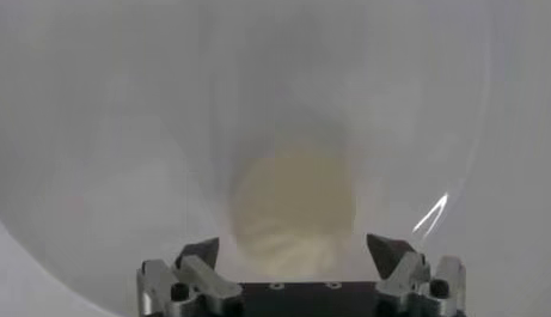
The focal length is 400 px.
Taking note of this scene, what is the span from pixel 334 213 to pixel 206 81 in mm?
122

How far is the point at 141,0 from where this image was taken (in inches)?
8.18

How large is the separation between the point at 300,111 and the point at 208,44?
0.07 m

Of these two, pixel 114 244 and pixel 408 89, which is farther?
pixel 408 89

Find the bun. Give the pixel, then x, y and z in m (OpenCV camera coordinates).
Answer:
[289,208], at (0.009, 0.033, 0.257)

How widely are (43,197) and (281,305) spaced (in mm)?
139

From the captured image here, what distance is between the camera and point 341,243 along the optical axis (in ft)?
0.90

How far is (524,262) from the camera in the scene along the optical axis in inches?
13.61

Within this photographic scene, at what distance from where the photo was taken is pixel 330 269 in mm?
275

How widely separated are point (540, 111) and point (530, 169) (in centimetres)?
4.9

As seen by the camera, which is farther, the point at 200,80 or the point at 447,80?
the point at 447,80

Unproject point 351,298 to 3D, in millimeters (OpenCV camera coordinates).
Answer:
(30, 55, 156)

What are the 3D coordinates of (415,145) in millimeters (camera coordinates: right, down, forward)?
(100, -9, 281)

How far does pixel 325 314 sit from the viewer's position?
0.478ft

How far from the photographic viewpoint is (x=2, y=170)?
0.19 meters

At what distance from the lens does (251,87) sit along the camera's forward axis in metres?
0.24

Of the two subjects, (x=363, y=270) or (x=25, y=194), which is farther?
(x=363, y=270)

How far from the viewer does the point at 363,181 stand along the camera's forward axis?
27.3cm
